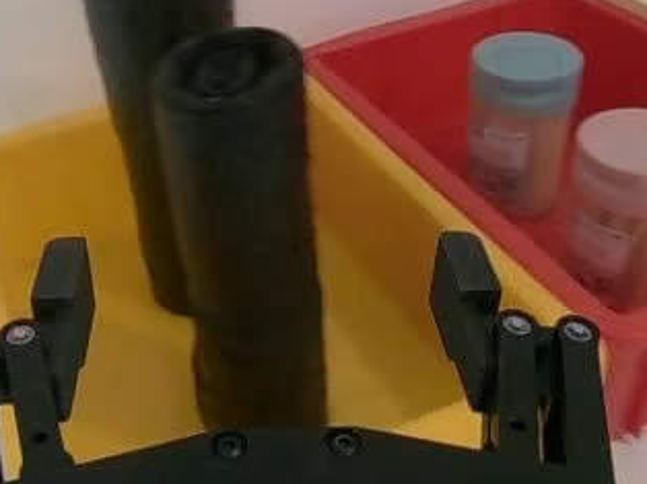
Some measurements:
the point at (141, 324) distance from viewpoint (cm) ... 38.9
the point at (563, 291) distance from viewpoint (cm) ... 29.6
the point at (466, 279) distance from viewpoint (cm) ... 16.7
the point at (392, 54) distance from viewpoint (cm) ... 47.7
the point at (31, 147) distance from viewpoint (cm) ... 40.1
